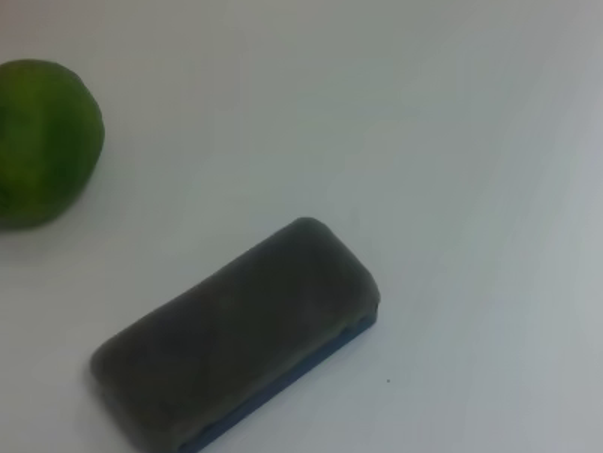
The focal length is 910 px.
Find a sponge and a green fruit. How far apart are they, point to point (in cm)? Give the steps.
Sponge: at (231, 336), depth ~ 29.3 cm
Green fruit: at (23, 140), depth ~ 30.4 cm
Gap in the image plane ~ 9.5 cm
Depth gap = 30.4 - 29.3 = 1.1 cm
Total distance = sqrt(gap in the image plane**2 + depth gap**2) = sqrt(9.5**2 + 1.1**2) = 9.6 cm
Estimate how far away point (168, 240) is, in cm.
33.3
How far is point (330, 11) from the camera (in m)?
0.409
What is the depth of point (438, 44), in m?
0.403
